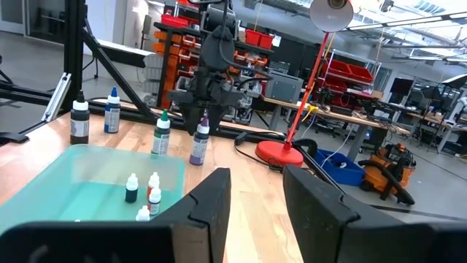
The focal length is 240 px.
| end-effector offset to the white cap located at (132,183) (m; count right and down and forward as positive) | -0.177, 0.154, 0.230 |
